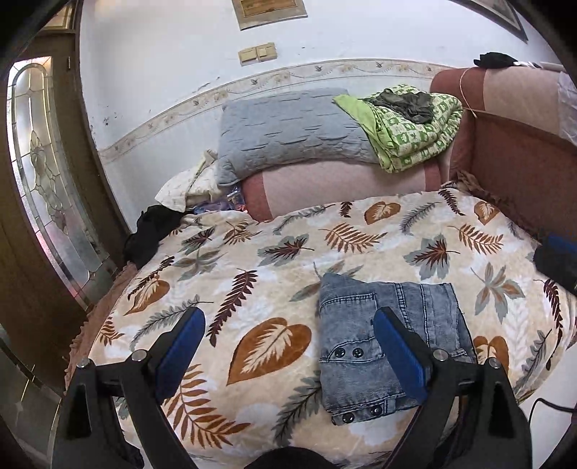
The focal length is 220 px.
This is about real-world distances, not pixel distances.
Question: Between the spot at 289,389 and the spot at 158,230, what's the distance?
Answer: About 31.0 in.

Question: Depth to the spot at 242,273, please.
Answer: About 21.7 in.

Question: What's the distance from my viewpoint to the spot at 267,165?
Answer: About 30.5 in.

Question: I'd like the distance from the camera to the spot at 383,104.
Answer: About 26.3 in.

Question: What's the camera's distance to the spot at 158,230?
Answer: About 31.1 in.

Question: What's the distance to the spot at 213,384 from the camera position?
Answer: About 11.8 in.

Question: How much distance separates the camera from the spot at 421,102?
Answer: About 23.0 in.

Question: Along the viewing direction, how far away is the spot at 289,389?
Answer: About 11.0 in.

